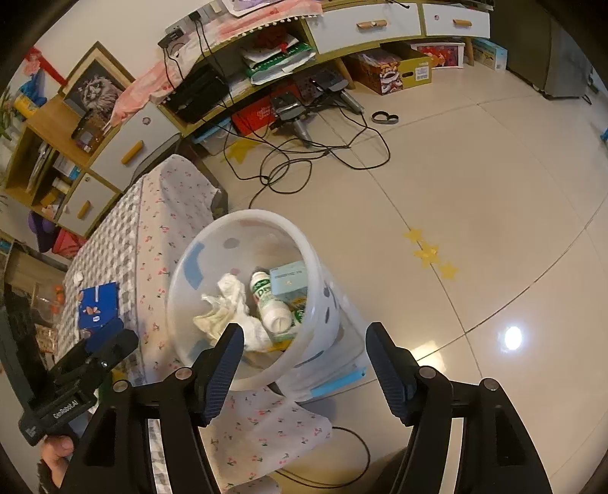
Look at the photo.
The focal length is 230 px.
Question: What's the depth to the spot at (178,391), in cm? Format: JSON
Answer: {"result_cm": 6.6}

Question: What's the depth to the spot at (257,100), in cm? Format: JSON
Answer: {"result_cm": 69.9}

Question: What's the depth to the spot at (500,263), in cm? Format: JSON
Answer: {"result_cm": 39.4}

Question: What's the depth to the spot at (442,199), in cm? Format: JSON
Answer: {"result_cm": 48.8}

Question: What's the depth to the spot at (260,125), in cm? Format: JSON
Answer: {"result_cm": 77.9}

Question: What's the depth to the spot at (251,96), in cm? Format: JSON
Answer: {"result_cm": 68.5}

